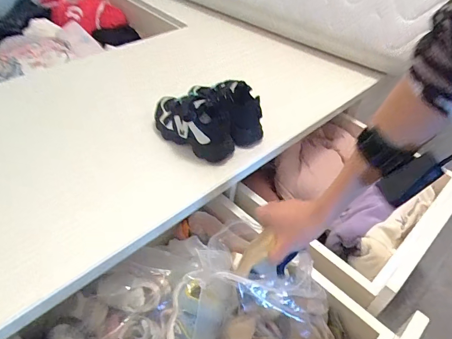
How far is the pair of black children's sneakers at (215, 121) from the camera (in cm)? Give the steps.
Edge pixels: (154, 117), (262, 117)
True size ≈ 21.6 cm
Size in pixels = 262 - 154 = 108 px
Focal length ≈ 370 px
Depth = focal length * true size / size in pixels = 370 * 21.6 / 108 = 74.0 cm
